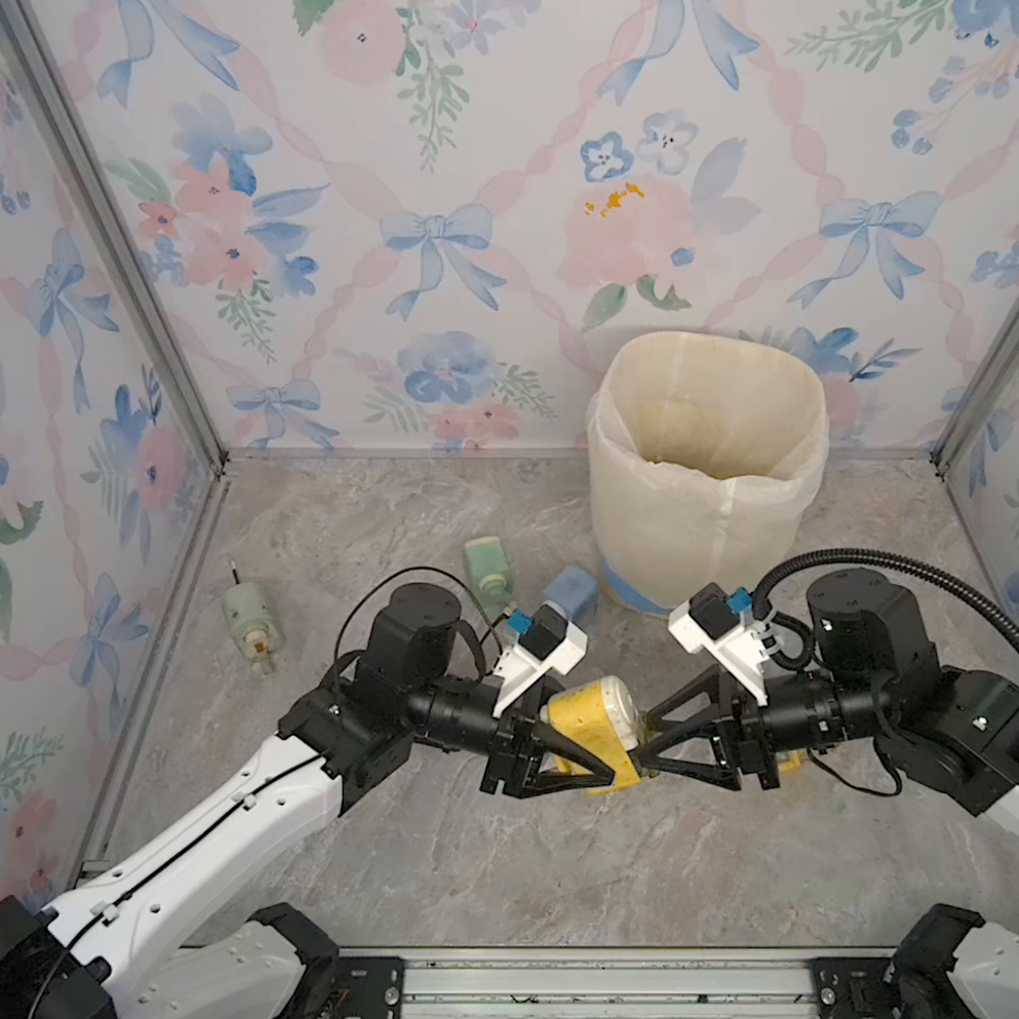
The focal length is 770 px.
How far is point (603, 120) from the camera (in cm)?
88.1
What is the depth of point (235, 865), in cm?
47.4
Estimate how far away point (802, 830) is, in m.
0.868
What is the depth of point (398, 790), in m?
0.893
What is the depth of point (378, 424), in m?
1.222
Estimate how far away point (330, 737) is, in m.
0.551
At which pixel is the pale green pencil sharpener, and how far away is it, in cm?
(253, 625), 94.3 cm
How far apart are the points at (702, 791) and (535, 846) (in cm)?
20.5
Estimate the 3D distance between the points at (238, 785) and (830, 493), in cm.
97.1
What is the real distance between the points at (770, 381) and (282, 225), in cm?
64.0
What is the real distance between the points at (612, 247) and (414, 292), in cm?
27.4
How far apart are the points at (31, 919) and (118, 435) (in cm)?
72.8
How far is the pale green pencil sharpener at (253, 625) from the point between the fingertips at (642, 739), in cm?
53.9
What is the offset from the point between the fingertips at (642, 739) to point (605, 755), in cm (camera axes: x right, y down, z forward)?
-3.2, 0.9, -1.6
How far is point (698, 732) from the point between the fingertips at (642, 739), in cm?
6.8
